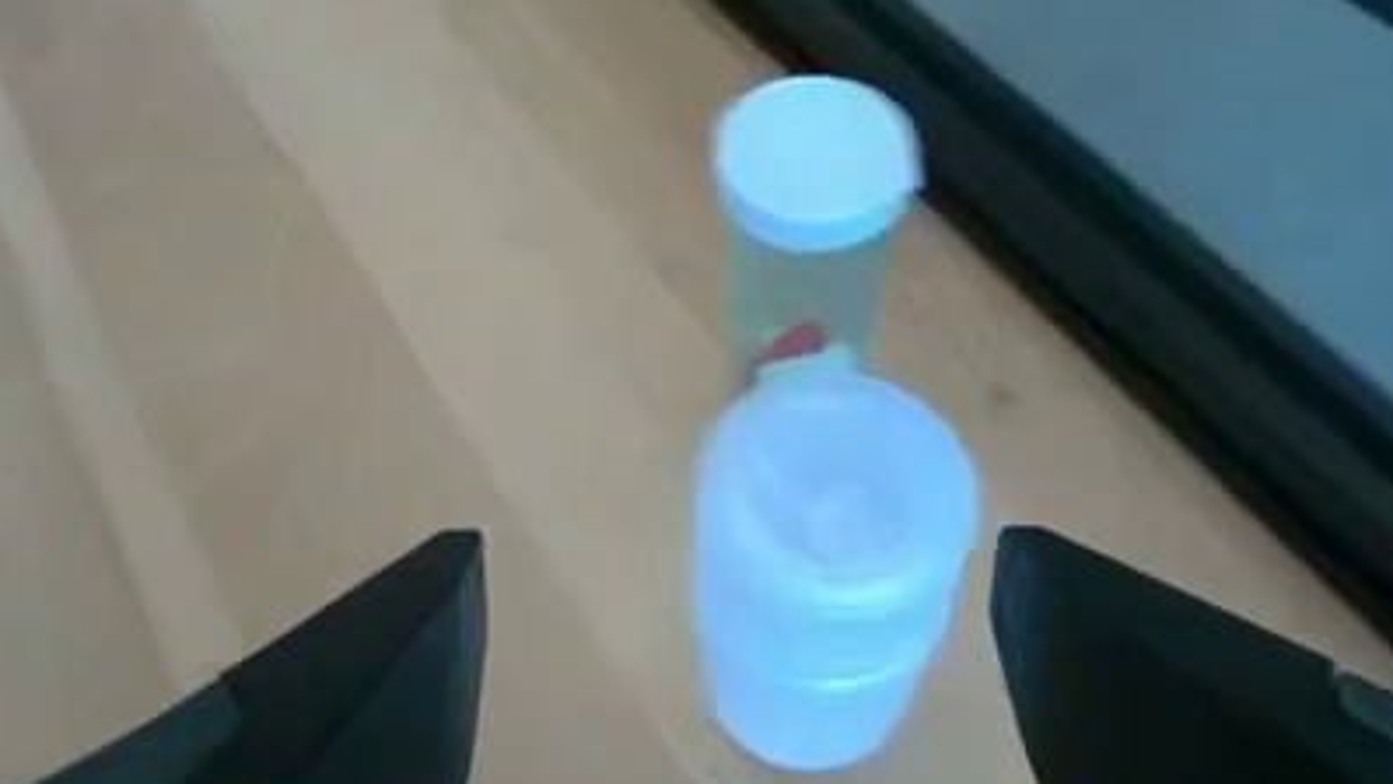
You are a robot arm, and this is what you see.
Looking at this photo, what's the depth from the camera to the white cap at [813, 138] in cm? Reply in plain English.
Roughly 15.2 centimeters from the viewpoint.
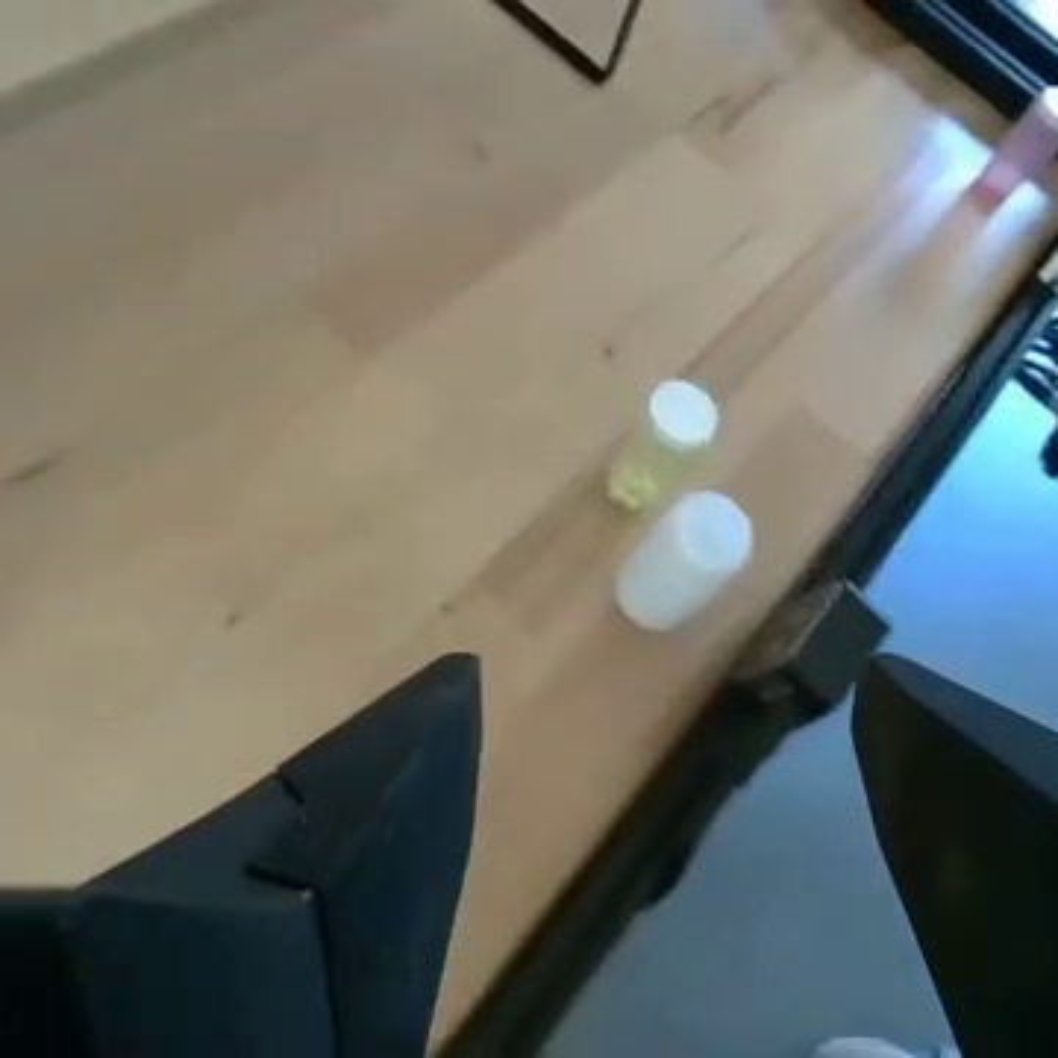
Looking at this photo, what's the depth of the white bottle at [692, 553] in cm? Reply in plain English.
Roughly 32.4 centimeters from the viewpoint.
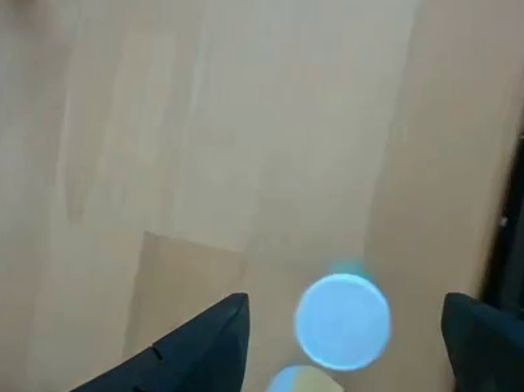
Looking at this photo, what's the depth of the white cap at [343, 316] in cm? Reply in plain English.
Roughly 11.6 centimeters from the viewpoint.
